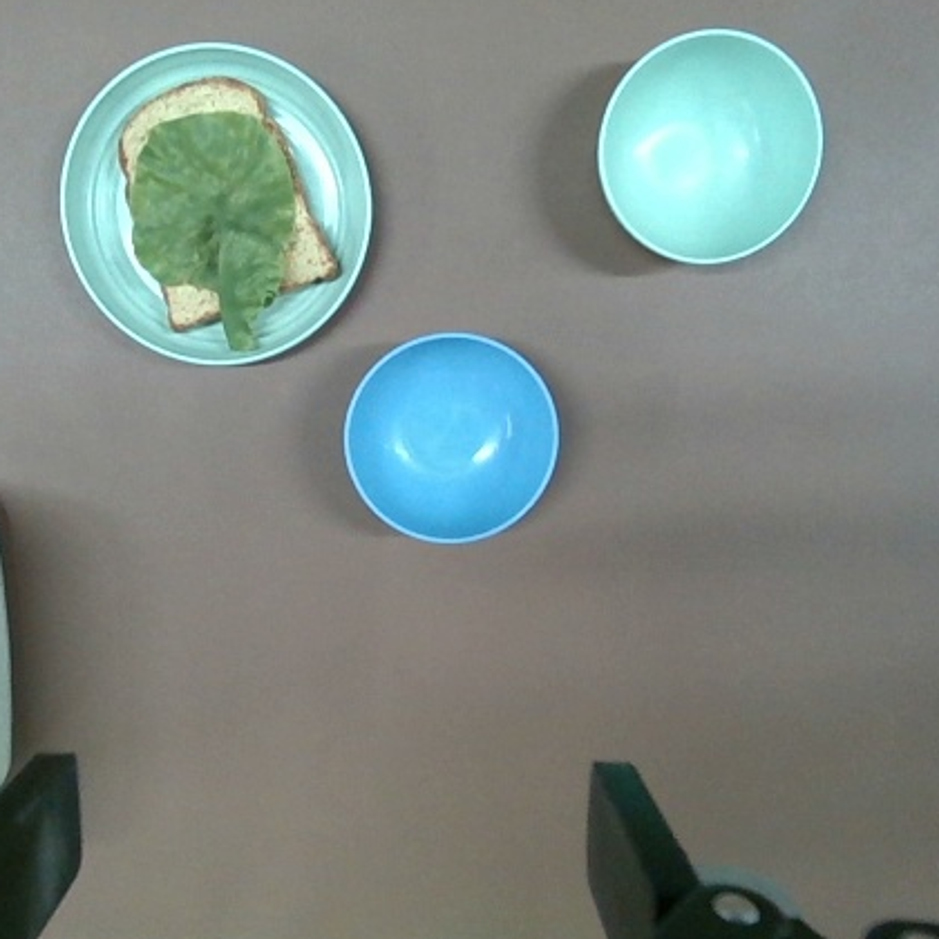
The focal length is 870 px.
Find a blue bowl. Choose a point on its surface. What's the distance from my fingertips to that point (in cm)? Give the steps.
Where the fingertips would meet: at (335, 809), depth ≈ 16.4 cm
Blue bowl: at (450, 432), depth ≈ 59.3 cm
Forward = object depth − fingertip depth = 59.3 − 16.4 = 42.9 cm
Right of the fingertips ≈ 5.2 cm
Down from the fingertips ≈ -9.6 cm
Total distance = √(forward² + right² + down²) = √(42.9² + 5.2² + (-9.6)²) = 44.3 cm
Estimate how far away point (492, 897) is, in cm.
66.9
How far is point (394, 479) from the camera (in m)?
0.585
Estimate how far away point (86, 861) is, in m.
0.666
